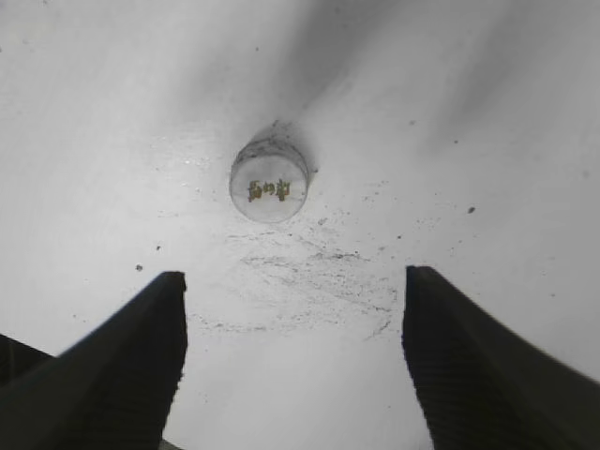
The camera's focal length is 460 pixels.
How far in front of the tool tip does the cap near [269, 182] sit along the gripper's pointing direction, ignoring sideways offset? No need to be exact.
6 cm
